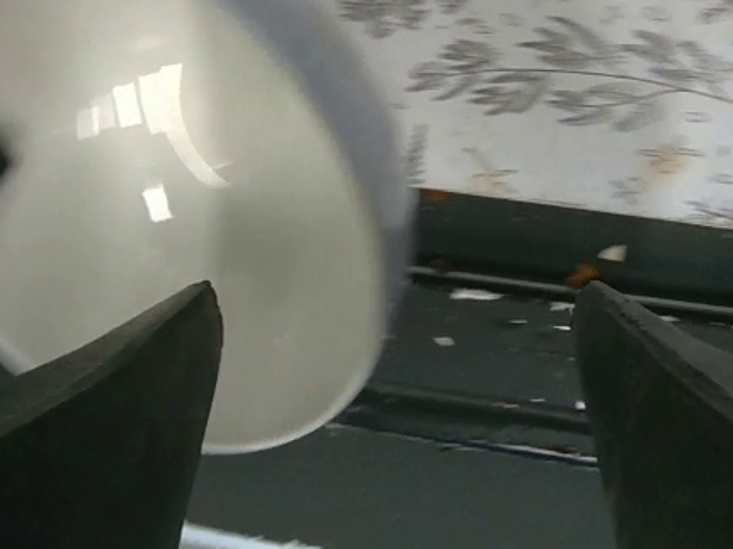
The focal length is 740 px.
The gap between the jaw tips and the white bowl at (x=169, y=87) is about 8.0 centimeters.
